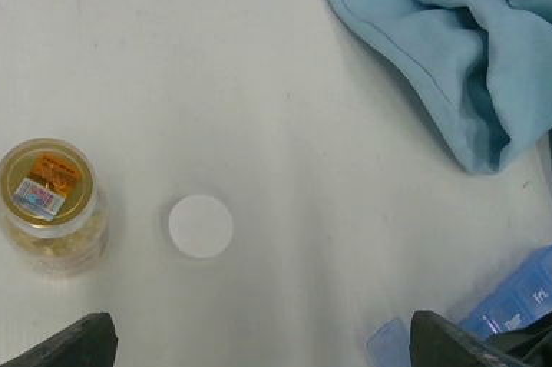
Hey, is the white bottle cap within 10 centimeters of your fingertips right now? Reply YES or NO.
Answer:
NO
Is the gripper going to be short of the gold lid even after moving 10 centimeters in the direction it points? Reply YES or NO.
Answer:
NO
How far should you strafe to line up with the gold lid in cm?
Answer:
8.6 centimeters to the left
